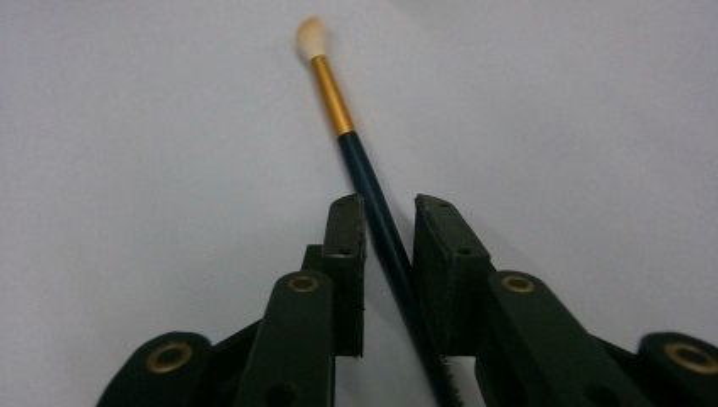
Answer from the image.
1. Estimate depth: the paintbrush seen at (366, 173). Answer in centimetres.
11.8 centimetres
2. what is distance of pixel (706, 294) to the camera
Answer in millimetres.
106 millimetres
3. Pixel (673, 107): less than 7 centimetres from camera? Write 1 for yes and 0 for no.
0
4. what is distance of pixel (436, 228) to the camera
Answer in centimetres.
7.9 centimetres
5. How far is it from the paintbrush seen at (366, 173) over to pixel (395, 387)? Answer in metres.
0.062 metres
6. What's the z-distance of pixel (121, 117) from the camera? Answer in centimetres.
13.1 centimetres
